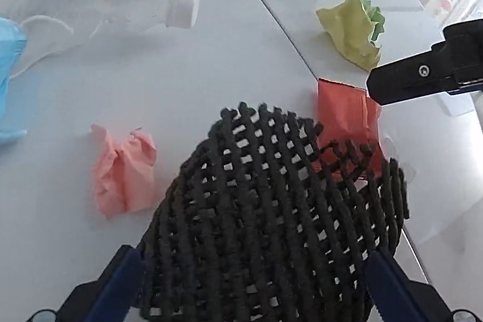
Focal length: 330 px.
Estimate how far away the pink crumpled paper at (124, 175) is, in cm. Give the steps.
Physical size ≈ 4.2 cm
Edges: (124, 137), (125, 213)
Apparent size = √((125 - 124)² + (213 - 137)²) = 76 px
Depth = focal length · physical size / apparent size = 330 · 4.2 / 76 = 18.2 cm
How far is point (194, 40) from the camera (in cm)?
24.4
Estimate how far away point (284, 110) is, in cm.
23.0
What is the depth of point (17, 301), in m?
0.142
